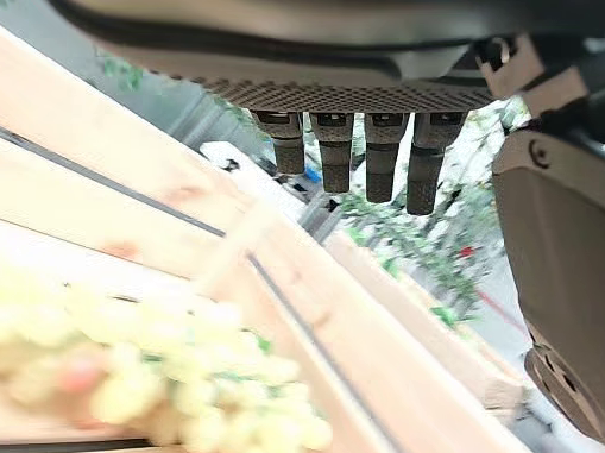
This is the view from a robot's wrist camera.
The surface at (150, 318) has a depth from the camera of 0.257 m.
The surface at (583, 266) has a depth from the camera of 0.059 m.
The surface at (29, 148) has a depth from the camera of 0.337 m.
The surface at (99, 256) has a depth from the camera of 0.406 m.
The surface at (571, 321) has a depth from the camera of 0.068 m.
